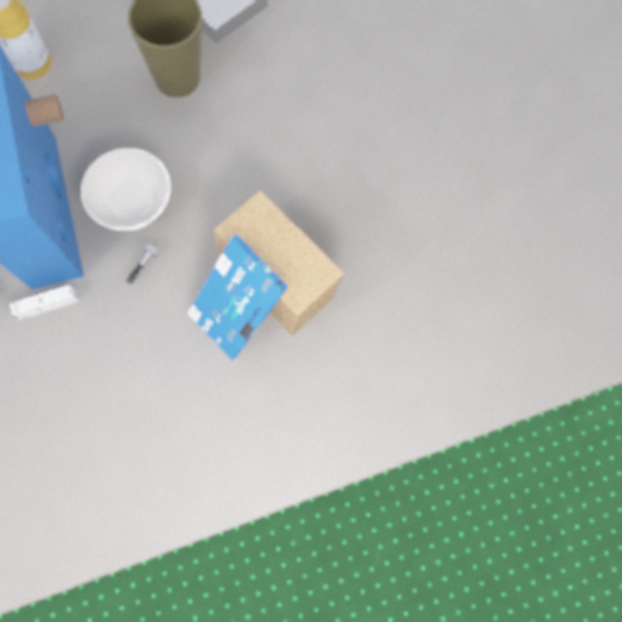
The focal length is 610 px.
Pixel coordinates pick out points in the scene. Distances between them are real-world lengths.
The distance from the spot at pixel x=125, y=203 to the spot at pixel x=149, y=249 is 7.0 centimetres.
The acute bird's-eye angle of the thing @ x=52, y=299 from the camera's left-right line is 20 deg.
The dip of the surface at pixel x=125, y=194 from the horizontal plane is 0 deg.
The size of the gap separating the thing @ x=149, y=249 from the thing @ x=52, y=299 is 5.4 centimetres.
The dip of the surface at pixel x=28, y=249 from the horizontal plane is 90 deg.
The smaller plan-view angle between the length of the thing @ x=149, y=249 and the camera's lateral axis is 60 deg.
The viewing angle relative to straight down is 16 deg.
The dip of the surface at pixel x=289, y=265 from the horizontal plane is 0 deg.
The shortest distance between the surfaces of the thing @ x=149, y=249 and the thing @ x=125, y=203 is 1.6 centimetres.
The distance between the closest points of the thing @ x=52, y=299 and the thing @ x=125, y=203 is 7.1 centimetres.
